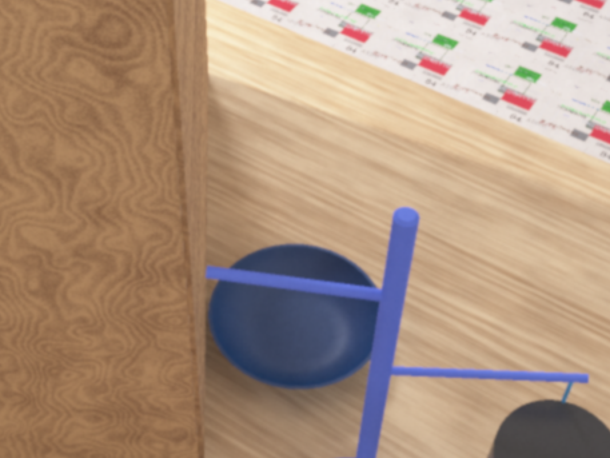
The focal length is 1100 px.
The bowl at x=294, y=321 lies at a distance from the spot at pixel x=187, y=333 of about 24.6 cm.
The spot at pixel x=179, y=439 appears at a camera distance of 81.9 cm.
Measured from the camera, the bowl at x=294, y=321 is 94.8 cm away.
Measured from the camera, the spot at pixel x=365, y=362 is 89.5 cm away.
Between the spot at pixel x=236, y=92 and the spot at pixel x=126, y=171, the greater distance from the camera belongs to the spot at pixel x=236, y=92.
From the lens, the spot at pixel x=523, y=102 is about 204.1 cm away.
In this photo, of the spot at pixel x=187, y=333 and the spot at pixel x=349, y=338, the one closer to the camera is the spot at pixel x=187, y=333.
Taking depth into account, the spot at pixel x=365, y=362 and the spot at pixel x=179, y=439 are 16.8 cm apart.
